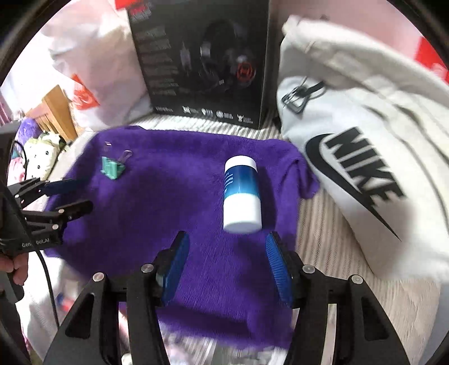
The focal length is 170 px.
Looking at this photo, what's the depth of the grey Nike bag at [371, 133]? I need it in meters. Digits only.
0.110

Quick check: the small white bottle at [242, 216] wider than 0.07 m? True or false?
false

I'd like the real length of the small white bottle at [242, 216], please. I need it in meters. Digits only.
0.081

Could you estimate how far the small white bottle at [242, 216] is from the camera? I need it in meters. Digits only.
0.147

